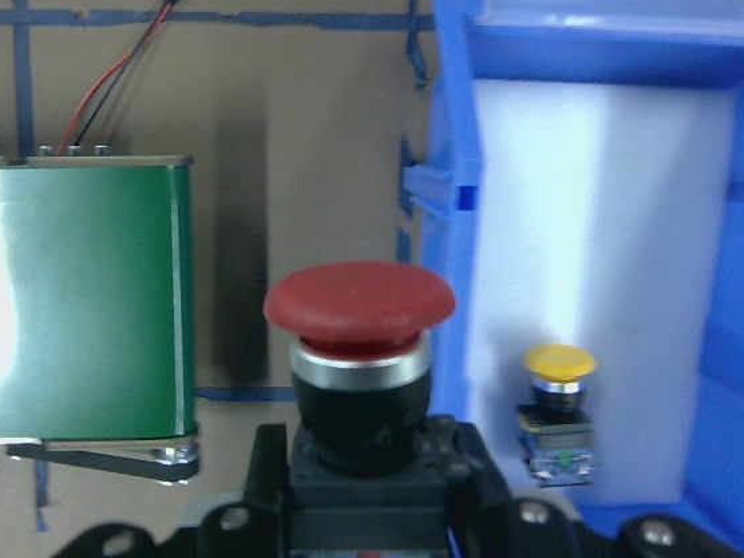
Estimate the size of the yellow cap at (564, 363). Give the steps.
Physical span ≈ 3.8 cm
Endpoints: (525, 363), (594, 363)
Span in the image = 594 - 525 = 69 px
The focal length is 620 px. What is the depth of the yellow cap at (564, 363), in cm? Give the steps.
Distance = focal length × physical span / span in the image = 620 × 3.8 / 69 = 34.1 cm
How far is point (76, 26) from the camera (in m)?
0.375
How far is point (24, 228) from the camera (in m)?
0.324
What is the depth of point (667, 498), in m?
0.394
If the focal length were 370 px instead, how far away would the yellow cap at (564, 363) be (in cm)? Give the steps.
Distance = focal length × physical span / span in the image = 370 × 3.8 / 69 = 20.4 cm
